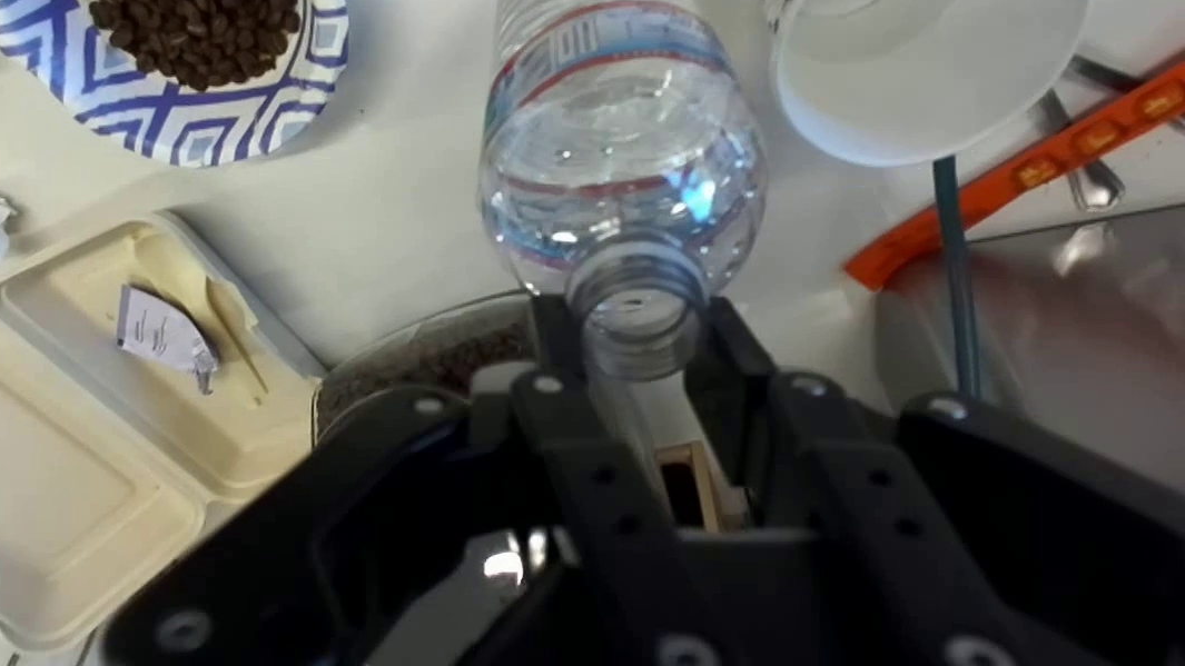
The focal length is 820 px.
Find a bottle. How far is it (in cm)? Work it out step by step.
Position in the image: (623, 161)
Endpoints: (484, 133), (764, 160)
Apparent span = √((764 − 484)² + (160 − 133)²) = 281 px
Physical span ≈ 6.1 cm
Distance from the camera = focal length × physical span / apparent span = 820 × 6.1 / 281 = 17.8 cm
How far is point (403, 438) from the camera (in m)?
0.11
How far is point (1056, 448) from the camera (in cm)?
11.1
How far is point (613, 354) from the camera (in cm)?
16.3
